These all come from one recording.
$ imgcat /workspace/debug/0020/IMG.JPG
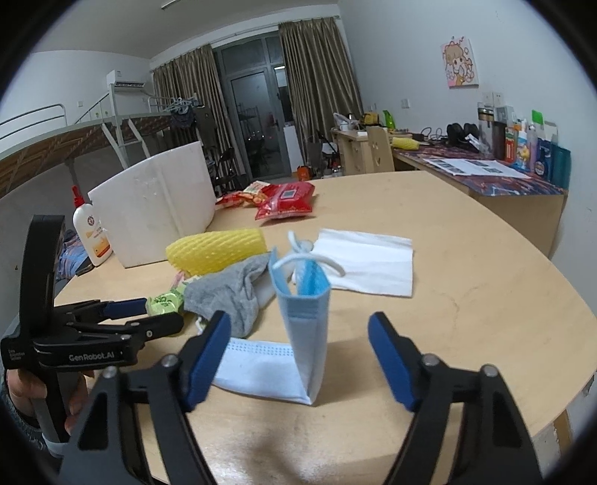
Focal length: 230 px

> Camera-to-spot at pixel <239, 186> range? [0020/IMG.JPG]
About 323.1 cm
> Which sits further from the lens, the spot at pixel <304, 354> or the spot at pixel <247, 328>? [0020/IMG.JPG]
The spot at pixel <247, 328>
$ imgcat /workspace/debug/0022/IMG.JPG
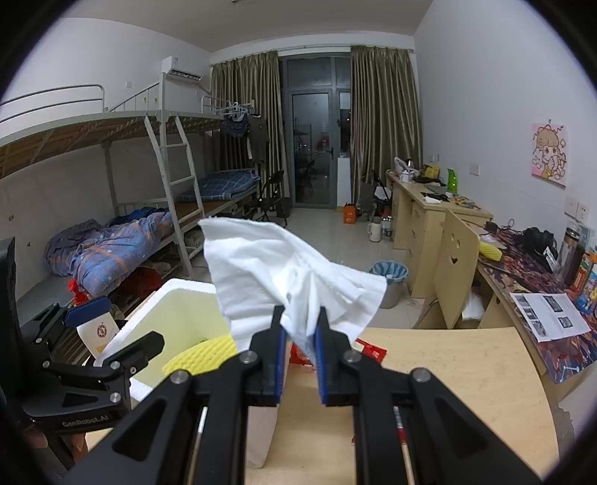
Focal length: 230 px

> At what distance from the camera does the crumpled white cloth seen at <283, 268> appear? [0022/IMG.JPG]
About 12.8 cm
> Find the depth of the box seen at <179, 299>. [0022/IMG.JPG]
About 27.5 cm
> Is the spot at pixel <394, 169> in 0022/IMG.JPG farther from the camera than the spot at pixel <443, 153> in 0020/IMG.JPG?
Yes
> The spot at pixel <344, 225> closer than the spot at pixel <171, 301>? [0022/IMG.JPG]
No
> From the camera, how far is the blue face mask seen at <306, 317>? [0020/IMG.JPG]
About 8.3 cm
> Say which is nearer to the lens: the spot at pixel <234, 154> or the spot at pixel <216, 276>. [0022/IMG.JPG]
The spot at pixel <216, 276>
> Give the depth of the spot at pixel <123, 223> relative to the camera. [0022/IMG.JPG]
About 166.7 cm
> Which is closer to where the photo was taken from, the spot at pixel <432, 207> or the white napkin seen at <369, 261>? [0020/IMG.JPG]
The white napkin seen at <369, 261>
